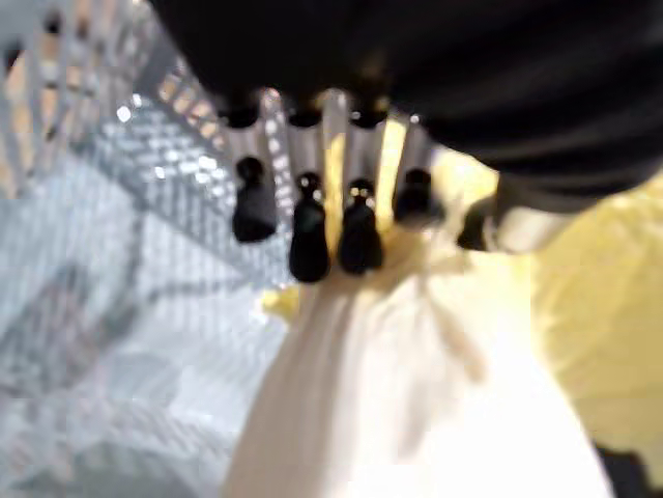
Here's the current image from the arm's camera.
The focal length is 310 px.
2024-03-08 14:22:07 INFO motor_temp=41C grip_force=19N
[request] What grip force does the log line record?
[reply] 19 N
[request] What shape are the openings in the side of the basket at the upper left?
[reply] The openings at the upper left are long, narrow slots.
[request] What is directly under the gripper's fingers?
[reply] A piece of pale cream cloth is directly under the gripper's fingers.
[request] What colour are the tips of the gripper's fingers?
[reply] The fingertips are black.
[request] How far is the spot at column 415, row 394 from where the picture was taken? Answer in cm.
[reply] 7.0
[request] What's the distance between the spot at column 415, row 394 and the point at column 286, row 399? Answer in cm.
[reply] 4.8
